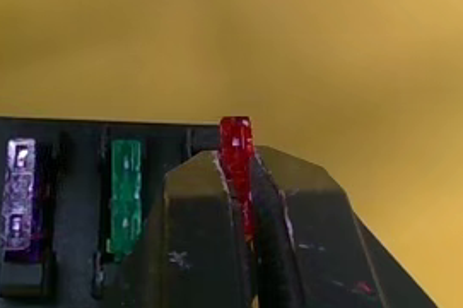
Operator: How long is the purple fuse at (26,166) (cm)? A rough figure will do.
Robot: 2
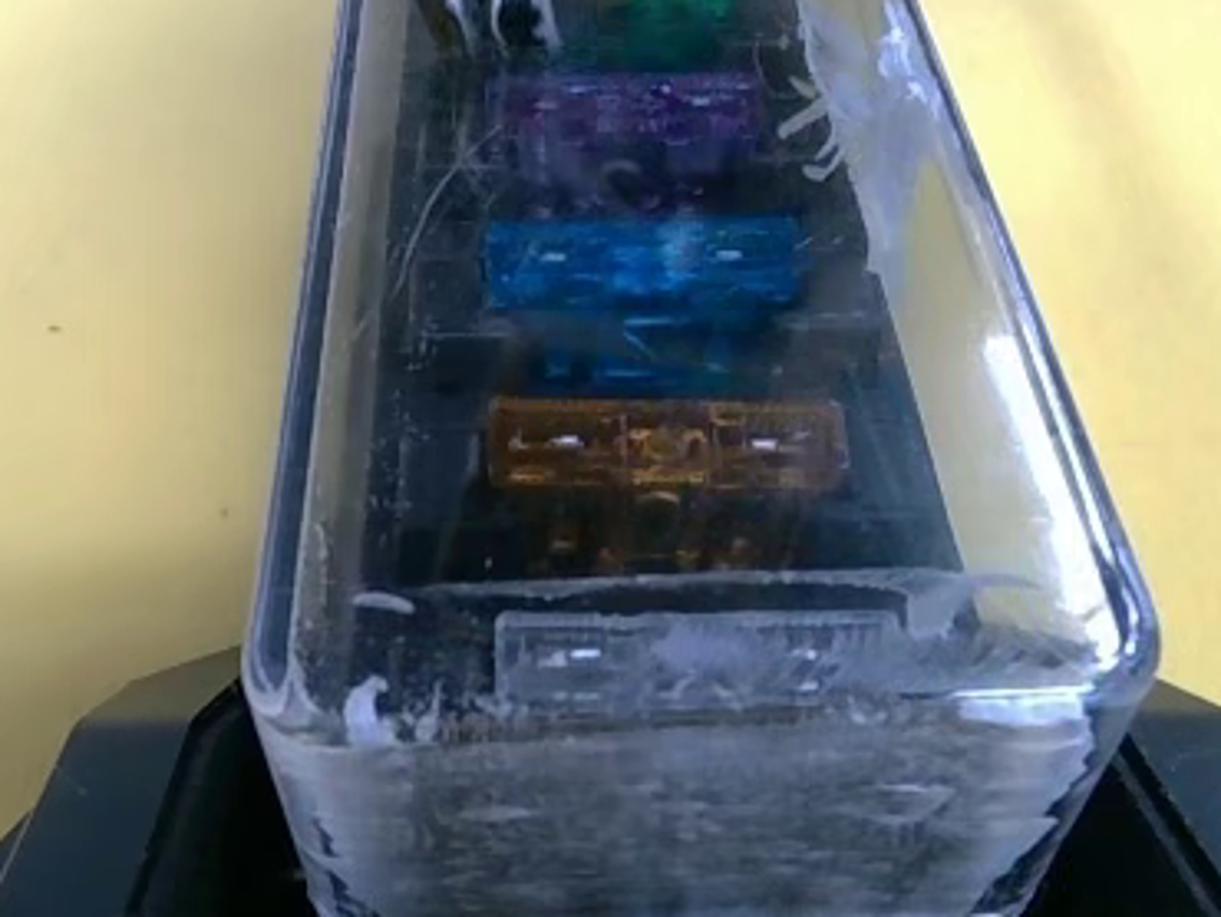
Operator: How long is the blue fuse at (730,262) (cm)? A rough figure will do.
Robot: 2
